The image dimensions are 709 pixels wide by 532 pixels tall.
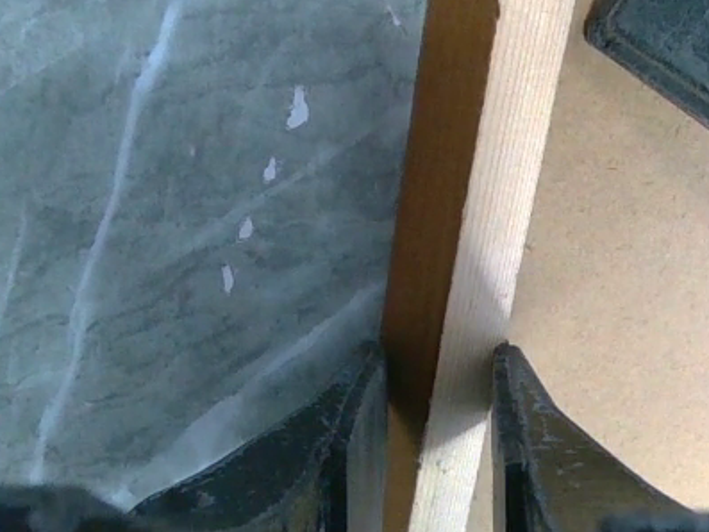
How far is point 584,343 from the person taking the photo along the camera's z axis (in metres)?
0.17

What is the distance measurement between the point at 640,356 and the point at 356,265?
0.277 ft

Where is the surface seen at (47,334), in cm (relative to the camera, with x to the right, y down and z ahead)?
(-4.5, 1.0, 12.4)

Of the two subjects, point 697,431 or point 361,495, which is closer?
point 361,495

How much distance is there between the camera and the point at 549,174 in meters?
0.15

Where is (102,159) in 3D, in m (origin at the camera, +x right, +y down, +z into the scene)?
(-0.035, -0.015, 0.117)

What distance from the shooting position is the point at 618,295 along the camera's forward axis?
0.17 meters

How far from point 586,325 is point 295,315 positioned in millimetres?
69

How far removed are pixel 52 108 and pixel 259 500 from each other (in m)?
0.06

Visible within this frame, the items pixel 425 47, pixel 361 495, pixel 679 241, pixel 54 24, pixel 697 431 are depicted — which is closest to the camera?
pixel 361 495

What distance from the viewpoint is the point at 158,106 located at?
11.7cm

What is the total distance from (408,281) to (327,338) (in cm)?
1.9

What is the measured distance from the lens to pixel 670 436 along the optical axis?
0.20 metres

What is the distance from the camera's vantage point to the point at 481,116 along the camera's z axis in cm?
12.0

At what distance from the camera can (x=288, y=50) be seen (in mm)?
122

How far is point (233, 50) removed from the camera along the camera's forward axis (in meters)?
0.12

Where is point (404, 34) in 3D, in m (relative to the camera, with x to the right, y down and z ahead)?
(0.009, -0.039, 0.130)

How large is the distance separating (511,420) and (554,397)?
0.08 metres

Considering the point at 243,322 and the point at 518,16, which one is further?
the point at 243,322

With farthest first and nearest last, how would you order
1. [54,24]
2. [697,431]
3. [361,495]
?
[697,431]
[54,24]
[361,495]

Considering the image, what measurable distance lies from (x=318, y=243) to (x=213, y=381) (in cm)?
3.0

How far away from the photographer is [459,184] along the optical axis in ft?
0.41

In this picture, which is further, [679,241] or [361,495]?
[679,241]
